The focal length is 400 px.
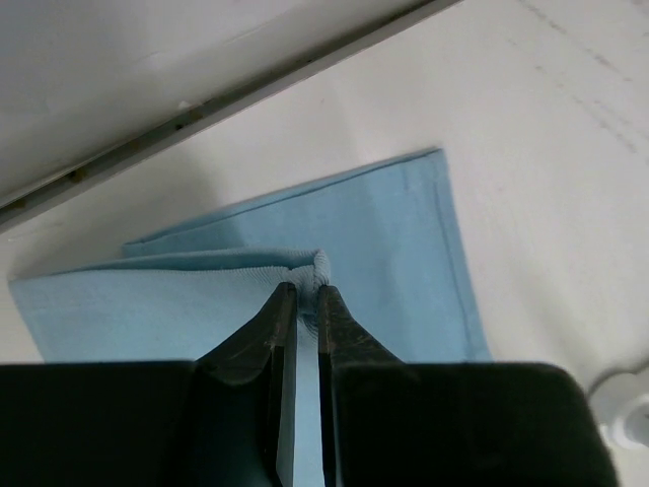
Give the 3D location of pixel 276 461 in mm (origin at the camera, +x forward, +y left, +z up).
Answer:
(70, 9, -38)

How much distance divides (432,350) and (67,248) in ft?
0.861

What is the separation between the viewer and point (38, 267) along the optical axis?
0.808 ft

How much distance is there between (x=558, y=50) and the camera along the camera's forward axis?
0.894 ft

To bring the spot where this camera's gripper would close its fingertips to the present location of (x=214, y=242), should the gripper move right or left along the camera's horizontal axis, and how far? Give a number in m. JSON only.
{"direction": "left", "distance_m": 0.068}

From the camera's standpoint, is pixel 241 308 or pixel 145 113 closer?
pixel 241 308

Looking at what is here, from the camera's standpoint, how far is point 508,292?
30.7 cm

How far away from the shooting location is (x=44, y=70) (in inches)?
8.18

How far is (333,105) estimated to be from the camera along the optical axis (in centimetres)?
25.4

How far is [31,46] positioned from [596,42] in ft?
1.150

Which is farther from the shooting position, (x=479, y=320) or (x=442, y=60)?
(x=479, y=320)

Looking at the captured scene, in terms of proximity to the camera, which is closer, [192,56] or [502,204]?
[192,56]

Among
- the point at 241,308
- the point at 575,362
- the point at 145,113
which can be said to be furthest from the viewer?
the point at 575,362

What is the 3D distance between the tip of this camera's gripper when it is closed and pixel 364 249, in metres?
0.133

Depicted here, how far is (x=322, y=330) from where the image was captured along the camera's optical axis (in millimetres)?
97

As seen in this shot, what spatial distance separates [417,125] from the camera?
267 mm

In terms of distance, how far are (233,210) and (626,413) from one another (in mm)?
347

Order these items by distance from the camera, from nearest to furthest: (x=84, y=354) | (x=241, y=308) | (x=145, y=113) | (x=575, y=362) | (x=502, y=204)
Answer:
1. (x=241, y=308)
2. (x=84, y=354)
3. (x=145, y=113)
4. (x=502, y=204)
5. (x=575, y=362)

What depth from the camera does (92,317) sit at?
8.77 inches

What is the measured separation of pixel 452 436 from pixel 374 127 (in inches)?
9.91

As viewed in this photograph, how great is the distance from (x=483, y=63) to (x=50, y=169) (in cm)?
29.3

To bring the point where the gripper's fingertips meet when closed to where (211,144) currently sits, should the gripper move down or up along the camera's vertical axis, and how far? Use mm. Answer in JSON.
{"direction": "up", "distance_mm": 82}

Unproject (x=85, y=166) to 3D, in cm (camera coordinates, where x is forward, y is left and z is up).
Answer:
(25.7, 15.8, 5.4)

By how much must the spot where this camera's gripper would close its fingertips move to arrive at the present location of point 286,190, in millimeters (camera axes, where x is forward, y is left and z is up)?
(111, 21, 55)

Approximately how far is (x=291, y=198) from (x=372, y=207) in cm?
5.6

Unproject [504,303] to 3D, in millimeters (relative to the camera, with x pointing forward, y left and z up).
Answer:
(308, -138, -43)

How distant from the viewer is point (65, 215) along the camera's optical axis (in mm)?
243
